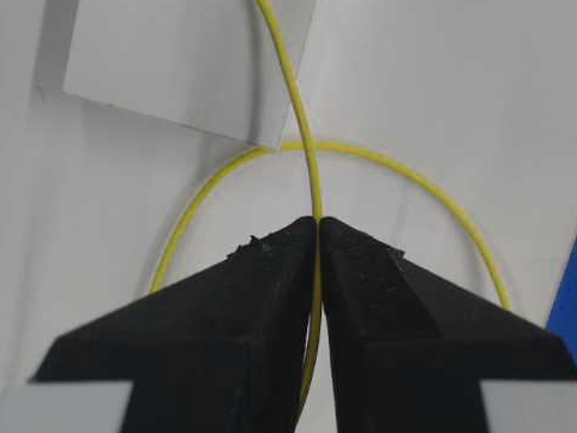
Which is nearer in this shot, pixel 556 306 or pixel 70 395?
pixel 70 395

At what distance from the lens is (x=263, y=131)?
0.19 meters

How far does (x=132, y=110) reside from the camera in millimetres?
186

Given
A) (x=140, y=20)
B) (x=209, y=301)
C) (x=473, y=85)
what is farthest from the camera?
(x=473, y=85)

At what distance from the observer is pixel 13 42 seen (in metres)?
0.20

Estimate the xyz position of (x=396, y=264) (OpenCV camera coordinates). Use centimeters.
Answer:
(1.7, 0.8, 11.9)

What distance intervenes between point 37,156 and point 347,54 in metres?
0.09

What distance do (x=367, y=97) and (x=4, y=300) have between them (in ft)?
0.38

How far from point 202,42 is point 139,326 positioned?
0.11m

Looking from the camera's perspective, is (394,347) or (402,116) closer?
(394,347)

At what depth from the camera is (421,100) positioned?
208 mm

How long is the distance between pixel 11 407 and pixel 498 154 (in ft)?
0.56

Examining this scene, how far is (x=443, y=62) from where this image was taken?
20.6 cm

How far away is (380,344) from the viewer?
77mm

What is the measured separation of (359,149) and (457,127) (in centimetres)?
2.8

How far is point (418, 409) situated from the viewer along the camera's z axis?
69mm

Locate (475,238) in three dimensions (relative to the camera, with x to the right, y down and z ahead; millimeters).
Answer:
(53, 6, 214)

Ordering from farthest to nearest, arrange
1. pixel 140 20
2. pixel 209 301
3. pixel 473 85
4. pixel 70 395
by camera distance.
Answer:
pixel 473 85
pixel 140 20
pixel 209 301
pixel 70 395

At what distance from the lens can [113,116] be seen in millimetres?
204

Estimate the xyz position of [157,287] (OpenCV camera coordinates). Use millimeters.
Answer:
(-36, 19, 210)

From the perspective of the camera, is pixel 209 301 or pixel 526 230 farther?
pixel 526 230

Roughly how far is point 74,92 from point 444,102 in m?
0.10

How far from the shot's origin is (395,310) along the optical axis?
93mm
